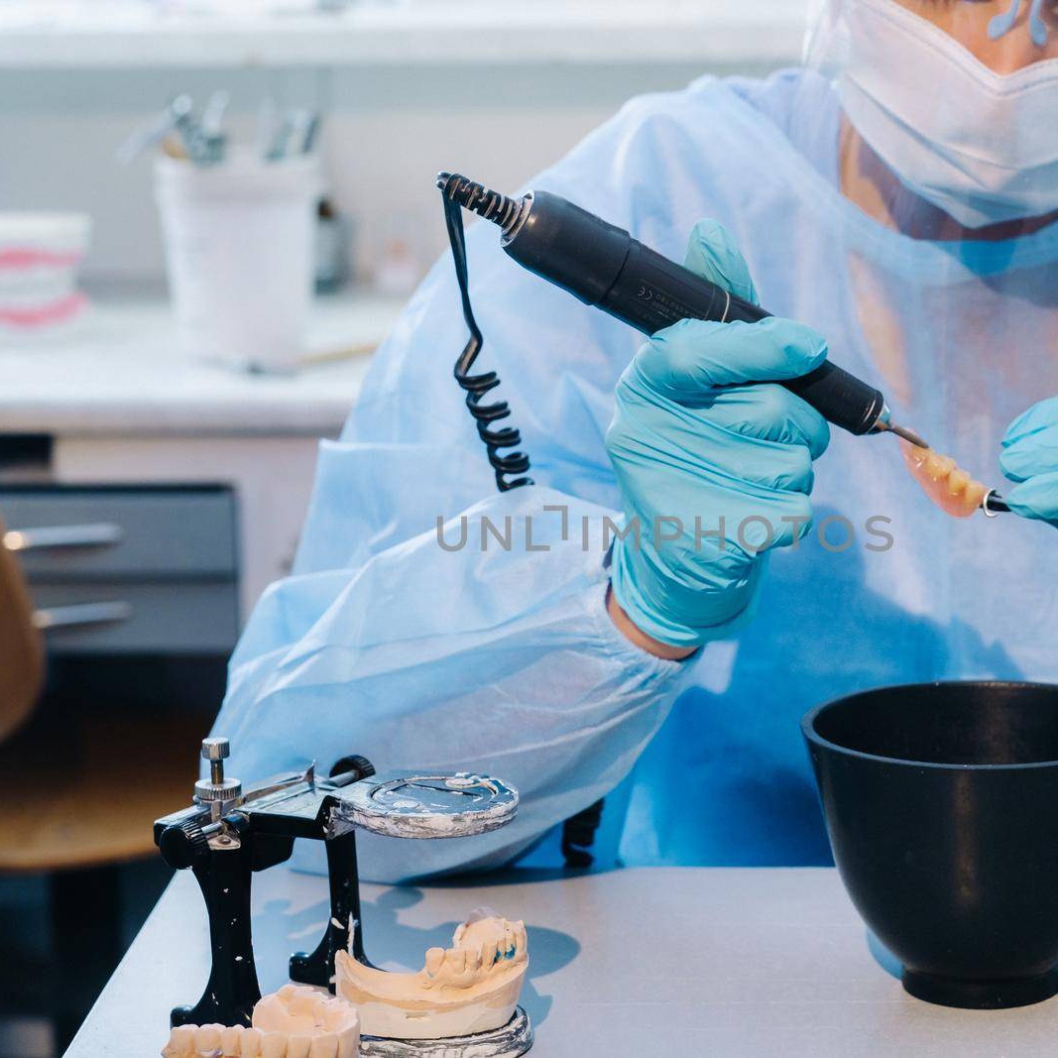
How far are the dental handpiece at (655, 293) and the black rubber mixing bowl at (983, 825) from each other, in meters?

0.241 m

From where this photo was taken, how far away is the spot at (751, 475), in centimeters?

93.3 cm

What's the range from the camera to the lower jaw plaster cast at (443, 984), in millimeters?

830 mm

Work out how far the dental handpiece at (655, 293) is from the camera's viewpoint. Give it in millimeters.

934 mm

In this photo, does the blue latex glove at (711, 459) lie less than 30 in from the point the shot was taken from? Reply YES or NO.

NO

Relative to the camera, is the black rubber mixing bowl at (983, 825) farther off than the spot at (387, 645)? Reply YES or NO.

NO

